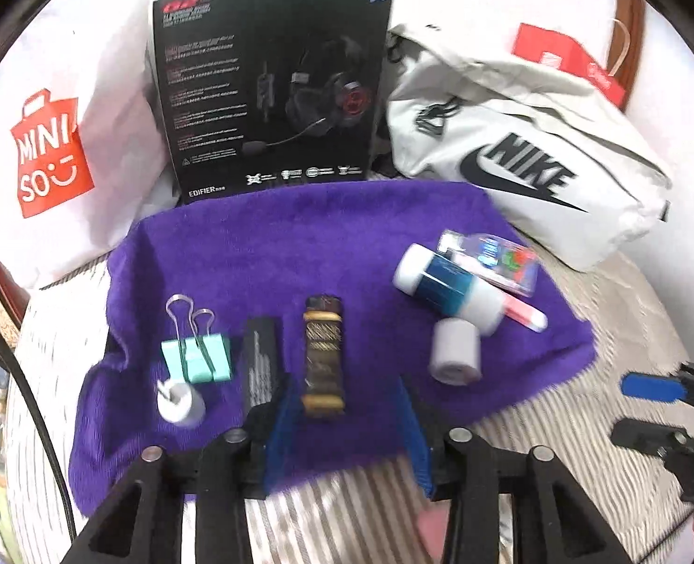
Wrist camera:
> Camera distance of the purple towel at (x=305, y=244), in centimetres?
23.6 centimetres
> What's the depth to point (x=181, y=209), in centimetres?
21.0 centimetres
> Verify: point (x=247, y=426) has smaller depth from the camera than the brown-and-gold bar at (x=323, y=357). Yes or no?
Yes
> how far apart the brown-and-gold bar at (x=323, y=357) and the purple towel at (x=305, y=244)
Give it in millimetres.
107 millimetres
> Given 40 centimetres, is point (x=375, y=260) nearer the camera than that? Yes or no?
Yes
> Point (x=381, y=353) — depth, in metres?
0.178 metres
